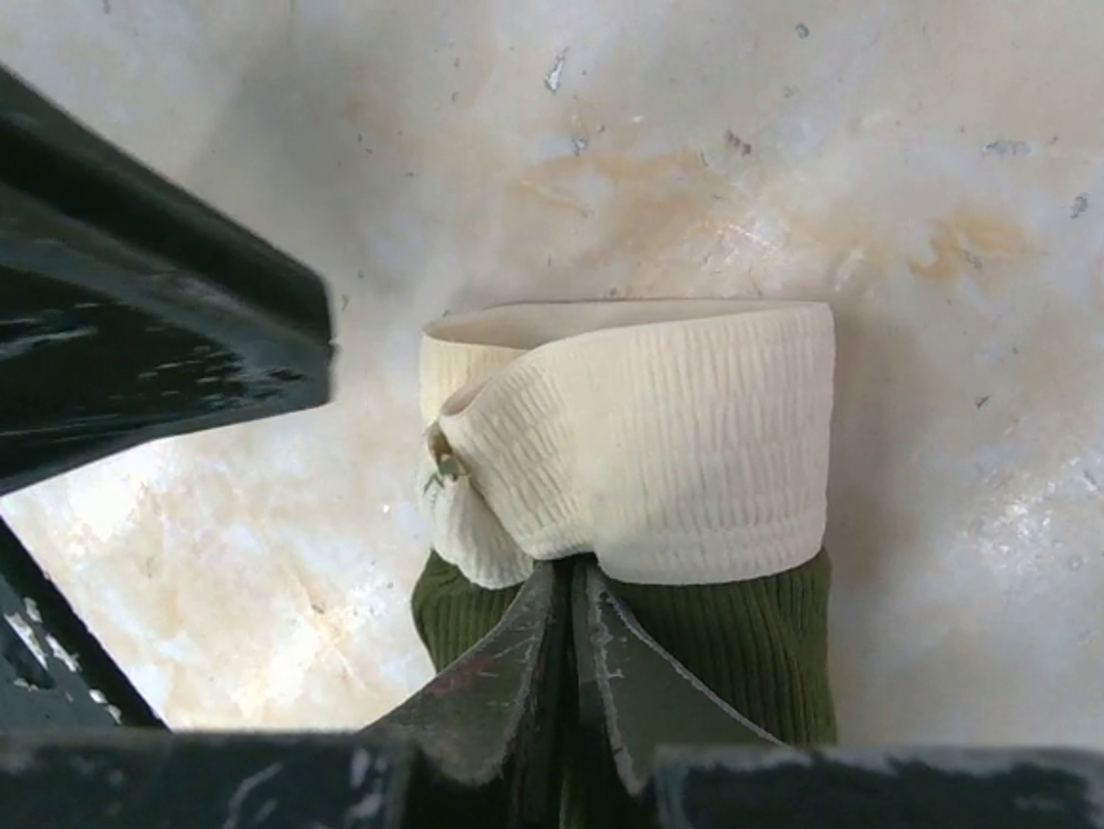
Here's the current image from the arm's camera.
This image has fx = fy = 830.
Query: Sharing only one half of the picture, left or right, which half would mostly show the green ribbed fabric located at (x=738, y=629)?
Result: right
Query: To spot the green ribbed fabric located at (x=738, y=629) near the beginning of an edge-to-edge sweep of the photo, should the sweep begin at the left or right edge?
Result: right
